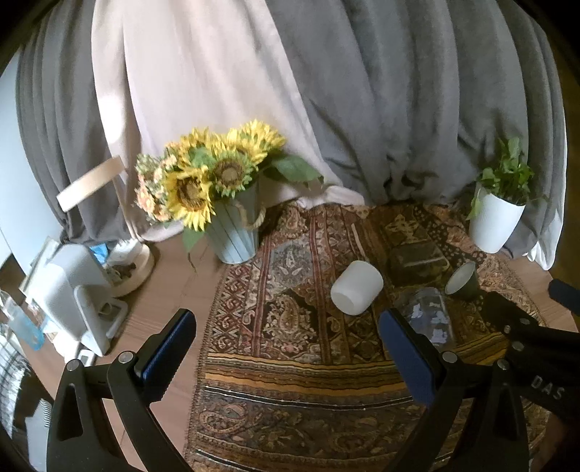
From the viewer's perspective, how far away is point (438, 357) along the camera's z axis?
62mm

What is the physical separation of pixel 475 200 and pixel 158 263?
2.517 ft

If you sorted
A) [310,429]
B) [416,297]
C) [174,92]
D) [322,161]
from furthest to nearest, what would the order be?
[322,161]
[174,92]
[416,297]
[310,429]

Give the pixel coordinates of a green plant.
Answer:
[495, 223]

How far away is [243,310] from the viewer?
369 mm

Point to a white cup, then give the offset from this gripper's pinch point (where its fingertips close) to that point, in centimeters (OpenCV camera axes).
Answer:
[356, 287], offset (10.1, 2.6, 17.9)

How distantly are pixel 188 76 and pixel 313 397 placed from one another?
61.2 centimetres

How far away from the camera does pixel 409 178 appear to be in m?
0.47

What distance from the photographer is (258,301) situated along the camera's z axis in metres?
0.38

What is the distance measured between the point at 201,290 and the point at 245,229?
0.15 metres

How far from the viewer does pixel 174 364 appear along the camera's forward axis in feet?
0.26

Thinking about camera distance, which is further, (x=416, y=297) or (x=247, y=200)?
(x=247, y=200)

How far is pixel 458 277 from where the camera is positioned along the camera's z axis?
0.32 metres

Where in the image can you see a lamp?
[92,183]

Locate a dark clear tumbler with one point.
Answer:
[417, 260]

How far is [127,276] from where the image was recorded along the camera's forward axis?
42.7 cm

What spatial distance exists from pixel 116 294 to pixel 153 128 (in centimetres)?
40.4

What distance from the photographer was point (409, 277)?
1.126 feet

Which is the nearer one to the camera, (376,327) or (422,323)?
(422,323)

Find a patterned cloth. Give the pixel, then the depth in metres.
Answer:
(290,363), 0.284 metres

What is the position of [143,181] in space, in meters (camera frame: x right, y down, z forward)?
(-0.231, -0.102, 0.293)

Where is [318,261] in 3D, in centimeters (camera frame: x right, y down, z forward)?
(6.2, 3.2, 44.3)
